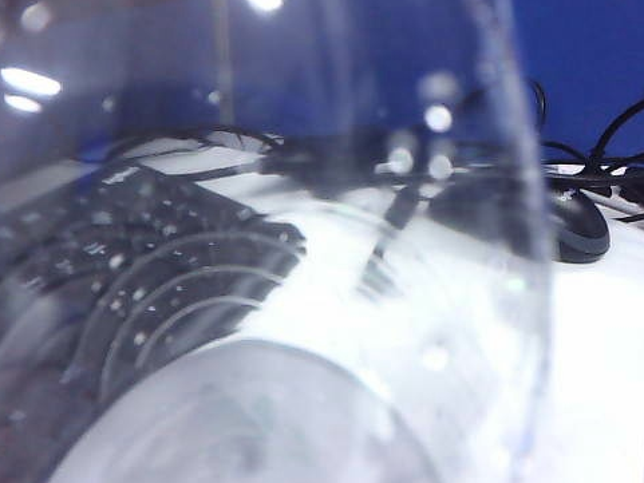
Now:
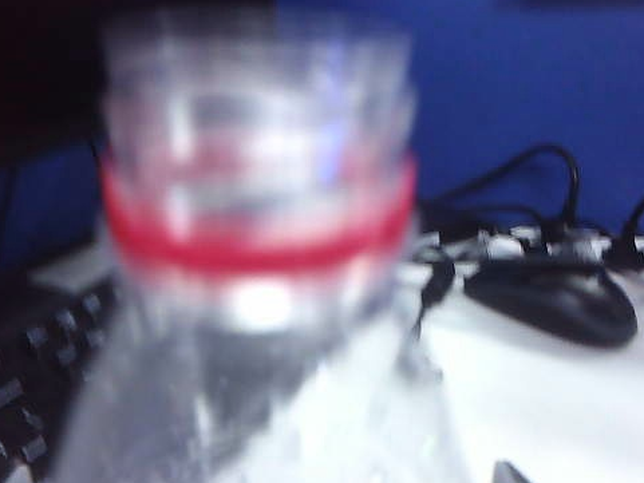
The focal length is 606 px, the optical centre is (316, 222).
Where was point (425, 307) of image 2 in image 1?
[388, 227]
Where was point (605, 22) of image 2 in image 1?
out of view
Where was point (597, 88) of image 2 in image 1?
[568, 8]
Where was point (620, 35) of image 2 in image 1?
out of view
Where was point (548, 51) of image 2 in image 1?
out of view
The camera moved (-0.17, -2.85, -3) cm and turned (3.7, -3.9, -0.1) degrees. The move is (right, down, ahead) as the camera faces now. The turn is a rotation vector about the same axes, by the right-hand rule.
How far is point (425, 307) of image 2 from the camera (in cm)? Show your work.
Same point in image 1: (388, 227)
Lens distortion: small
Corrected for the turn = (388, 227) rotated by (-3.7, 3.9, 0.1) degrees = (430, 267)
Parallax in y = 267 - 307 = -40 px
Pixels from centre = 267 - 222 = 45 px
Depth = (focal length * move down - pixels from centre * move ahead) / parallax = (606 * (-2.85) - 45 * (-3)) / (-40) = (-1727.1 - (-135)) / (-40) = -1592.1 / (-40) = 39.8 cm
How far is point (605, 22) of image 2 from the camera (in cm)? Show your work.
Same point in image 1: out of view, so can't triangulate
Depth ~ 52.1 cm
